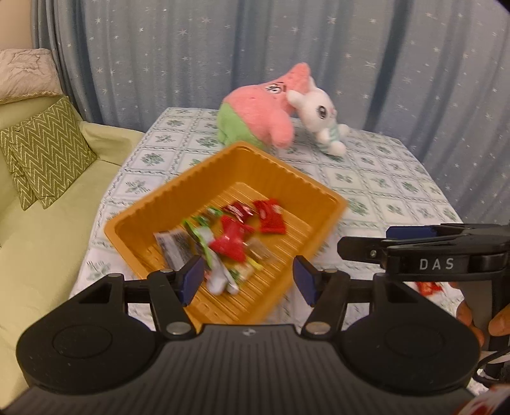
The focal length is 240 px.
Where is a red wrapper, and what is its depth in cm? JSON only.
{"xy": [270, 211], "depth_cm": 35.4}
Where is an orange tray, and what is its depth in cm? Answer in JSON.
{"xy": [243, 173], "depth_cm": 41.8}
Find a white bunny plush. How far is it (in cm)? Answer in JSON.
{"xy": [316, 110], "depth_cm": 46.0}
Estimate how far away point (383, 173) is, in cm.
52.4
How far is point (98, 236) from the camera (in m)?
0.309
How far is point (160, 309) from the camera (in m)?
0.068
